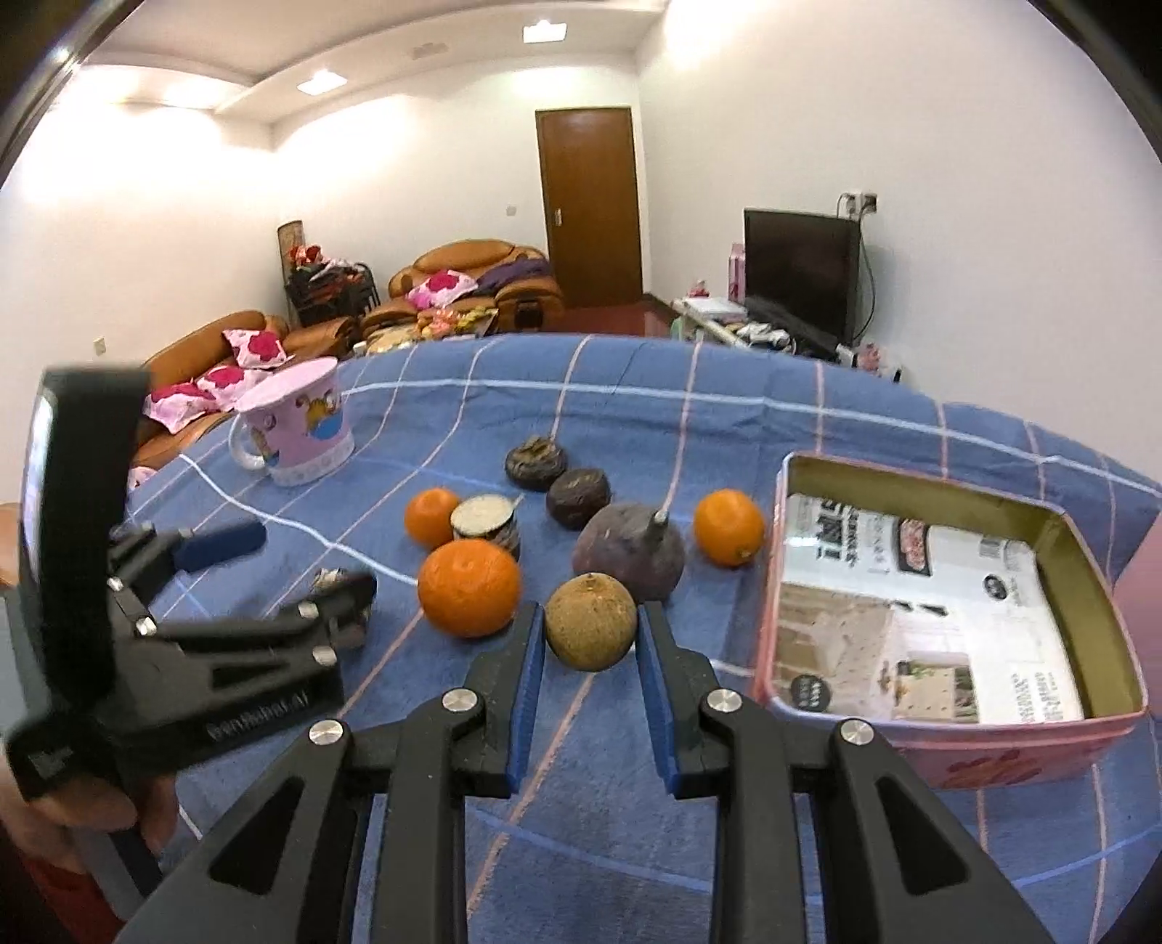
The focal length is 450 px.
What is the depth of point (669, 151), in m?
2.664
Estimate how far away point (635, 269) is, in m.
3.963
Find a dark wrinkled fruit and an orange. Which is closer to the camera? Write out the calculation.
Dark wrinkled fruit: pixel (579, 493), depth ≈ 24.2 cm
Orange: pixel (470, 582), depth ≈ 17.8 cm
Compare the depths: 17.8 < 24.2
Closer to the camera: orange
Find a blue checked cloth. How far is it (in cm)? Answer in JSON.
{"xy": [590, 857], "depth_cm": 11.1}
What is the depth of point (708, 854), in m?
0.108
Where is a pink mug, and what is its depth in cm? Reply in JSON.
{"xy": [292, 414], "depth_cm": 29.0}
